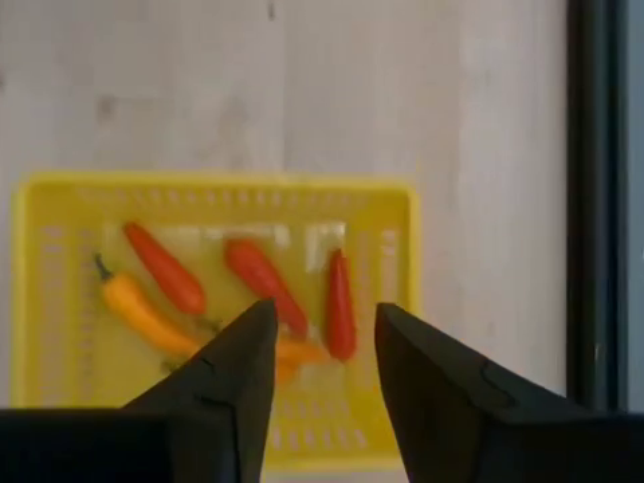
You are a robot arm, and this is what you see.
### I want to know how far the spot at column 83, row 114 is from the camera. (Unit: mm) A rough figure will do. Format: JSON
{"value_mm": 202}

### I want to know how far the spot at column 145, row 90 is from the camera. (Unit: mm) A rough figure will do. Format: JSON
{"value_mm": 208}

### I want to know how far the spot at column 552, row 207 is from the camera. (Unit: mm) A rough figure will do. Format: JSON
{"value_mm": 246}

### I want to know how far the spot at column 412, row 44 is from the camera. (Unit: mm) A rough figure will do. Format: JSON
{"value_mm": 233}

